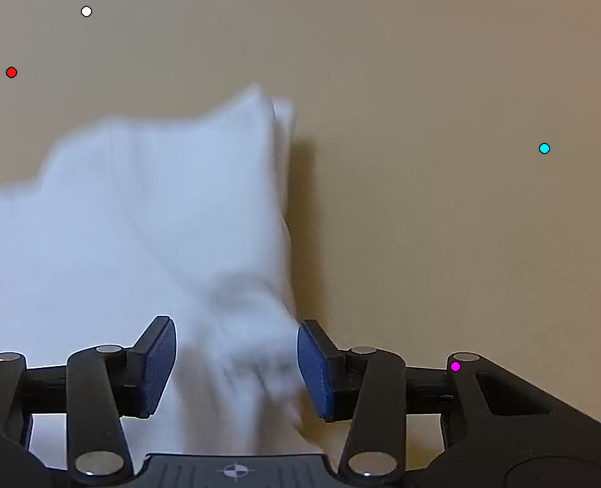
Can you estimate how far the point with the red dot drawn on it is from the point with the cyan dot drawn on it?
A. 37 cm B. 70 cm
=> B. 70 cm
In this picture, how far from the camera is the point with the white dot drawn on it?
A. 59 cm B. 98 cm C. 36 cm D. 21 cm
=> A. 59 cm
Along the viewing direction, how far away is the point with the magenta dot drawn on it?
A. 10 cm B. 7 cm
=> A. 10 cm
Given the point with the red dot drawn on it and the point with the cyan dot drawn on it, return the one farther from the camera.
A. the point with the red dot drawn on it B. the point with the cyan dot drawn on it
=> A. the point with the red dot drawn on it
